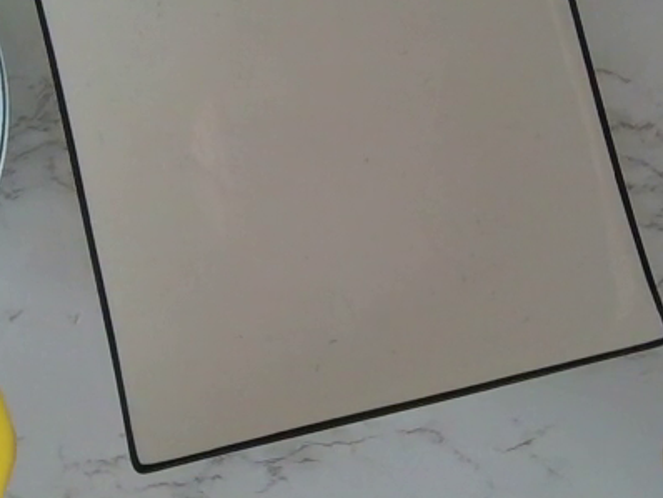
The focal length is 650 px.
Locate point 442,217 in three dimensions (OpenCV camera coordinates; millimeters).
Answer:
(47, -14, 277)

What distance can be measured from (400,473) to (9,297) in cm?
17.8

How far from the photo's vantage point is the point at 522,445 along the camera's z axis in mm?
278

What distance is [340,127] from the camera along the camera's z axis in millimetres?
277

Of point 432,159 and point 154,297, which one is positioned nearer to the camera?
point 154,297

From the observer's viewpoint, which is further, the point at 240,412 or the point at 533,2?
the point at 533,2

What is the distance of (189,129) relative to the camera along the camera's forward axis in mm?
267

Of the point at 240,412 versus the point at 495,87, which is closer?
the point at 240,412

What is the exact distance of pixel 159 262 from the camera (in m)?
0.26

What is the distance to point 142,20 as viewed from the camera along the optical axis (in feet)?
0.86

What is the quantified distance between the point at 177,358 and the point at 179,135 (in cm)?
9.0

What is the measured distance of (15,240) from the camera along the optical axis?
27.1 centimetres

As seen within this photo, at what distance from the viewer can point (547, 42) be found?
0.28 metres

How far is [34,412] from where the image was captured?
0.885ft

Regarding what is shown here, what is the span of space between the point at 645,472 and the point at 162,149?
0.803 feet

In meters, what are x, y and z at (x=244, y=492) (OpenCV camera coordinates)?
(-0.036, 0.100, 0.273)

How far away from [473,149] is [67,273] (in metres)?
0.18

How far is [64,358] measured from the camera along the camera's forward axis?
27.1 cm

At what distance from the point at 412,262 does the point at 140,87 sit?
5.22 inches

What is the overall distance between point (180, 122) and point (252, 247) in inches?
2.33

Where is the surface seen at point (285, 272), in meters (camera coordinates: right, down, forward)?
(-0.019, 0.009, 0.269)
